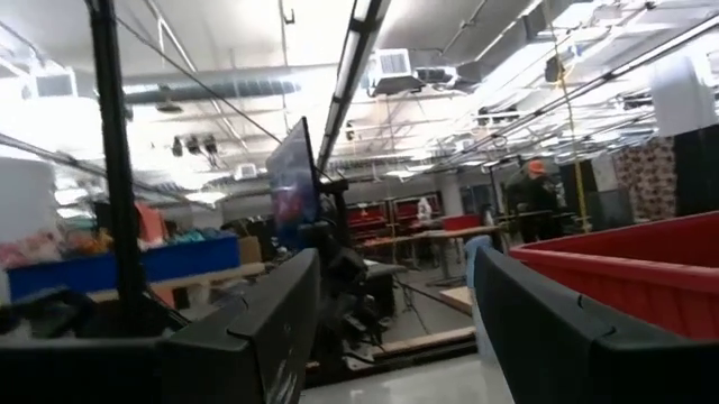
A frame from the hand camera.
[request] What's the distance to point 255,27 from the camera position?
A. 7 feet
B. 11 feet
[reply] B
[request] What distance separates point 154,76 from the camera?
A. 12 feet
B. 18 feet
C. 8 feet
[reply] A
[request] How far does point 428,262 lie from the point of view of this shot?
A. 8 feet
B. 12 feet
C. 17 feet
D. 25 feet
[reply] C
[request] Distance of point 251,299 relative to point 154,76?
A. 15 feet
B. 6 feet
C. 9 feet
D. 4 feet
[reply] A
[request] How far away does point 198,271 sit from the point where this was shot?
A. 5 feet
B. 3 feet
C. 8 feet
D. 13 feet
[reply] C
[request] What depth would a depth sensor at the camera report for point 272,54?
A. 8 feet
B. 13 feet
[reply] B
